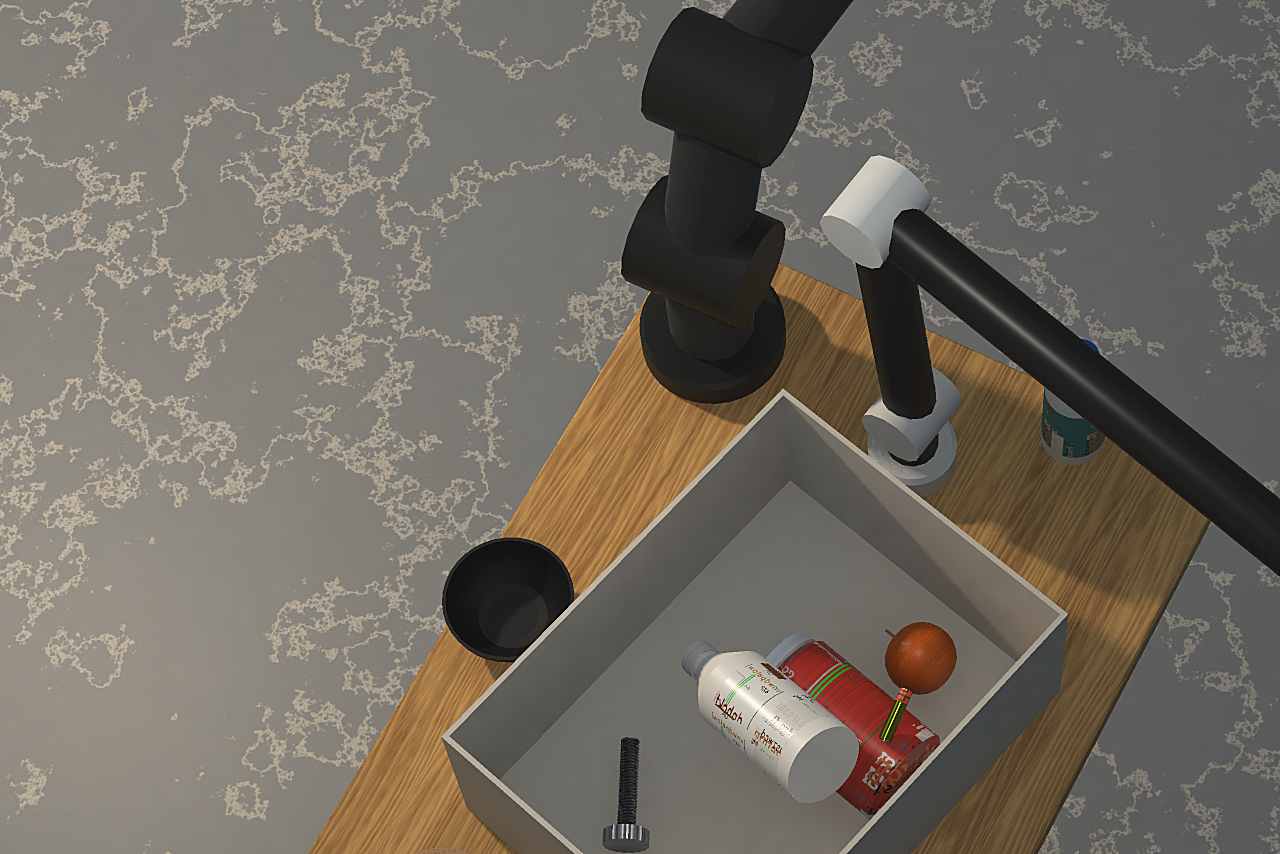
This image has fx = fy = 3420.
What's the distance to the battery at (895, 715) from the camera position? Answer in m. Digits only. 2.72
Distance from the bowl at (505, 597) to pixel (835, 783)? Answer in m. Digits only. 0.37
hey which is further back, the bottle at (772, 721) or pixel (591, 279) pixel (591, 279)
Camera distance of the bolt at (626, 823)? Answer in m. Digits only. 2.78
Checking: how far is the bowl at (505, 597) from my camera right now? Answer in m. Digits only. 2.90
Quick one: depth of pixel (99, 47)? Answer in m. Digits only. 4.02
